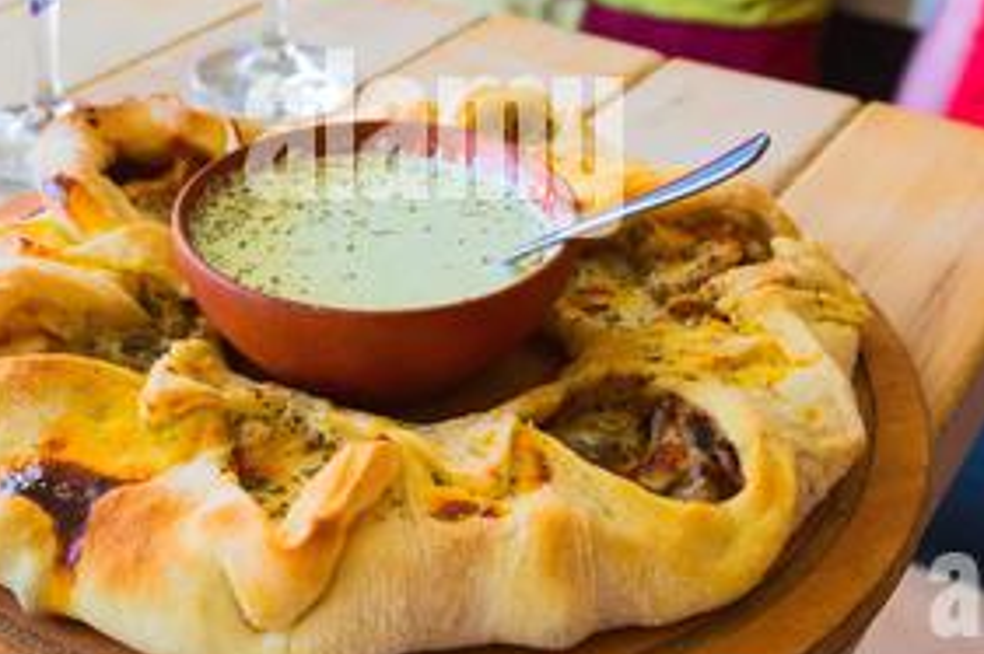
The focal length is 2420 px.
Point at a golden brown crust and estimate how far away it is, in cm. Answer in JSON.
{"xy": [351, 487], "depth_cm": 69.9}
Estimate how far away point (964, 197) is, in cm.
96.6
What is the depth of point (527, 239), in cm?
79.0
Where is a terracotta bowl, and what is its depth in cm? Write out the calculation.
Location: (369, 330)
Opposite edges: (197, 299), (572, 260)
Size in pixels = √((572 - 197)² + (299 - 260)²) = 377 px
Physical size ≈ 11.7 cm
Distance from the camera = focal length · physical size / size in pixels = 2420 · 11.7 / 377 = 75.1 cm
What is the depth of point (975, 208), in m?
0.958
